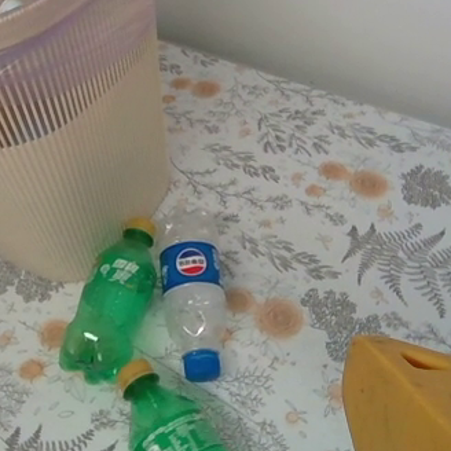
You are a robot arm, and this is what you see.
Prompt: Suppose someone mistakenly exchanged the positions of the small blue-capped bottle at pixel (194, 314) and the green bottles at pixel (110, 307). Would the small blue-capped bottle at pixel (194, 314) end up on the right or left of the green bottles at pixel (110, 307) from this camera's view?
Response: Left

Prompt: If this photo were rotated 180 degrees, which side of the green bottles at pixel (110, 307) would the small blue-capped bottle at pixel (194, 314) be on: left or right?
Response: Left

